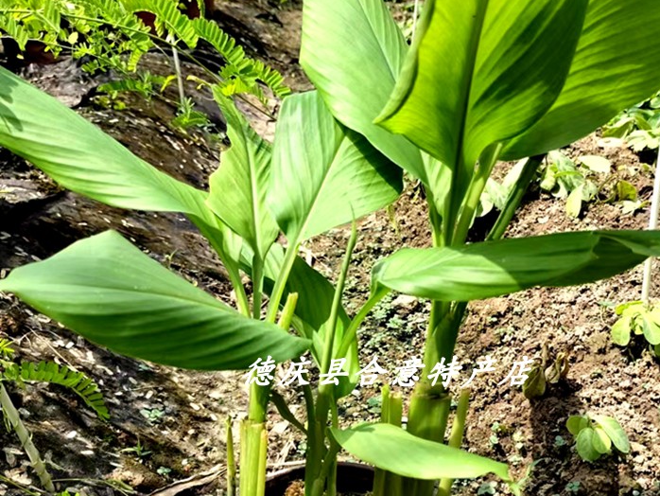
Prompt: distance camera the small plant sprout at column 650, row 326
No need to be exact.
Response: 1.5 m

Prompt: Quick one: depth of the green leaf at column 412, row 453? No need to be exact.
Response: 1.0 m

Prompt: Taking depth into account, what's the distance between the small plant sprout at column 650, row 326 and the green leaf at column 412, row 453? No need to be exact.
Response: 0.6 m

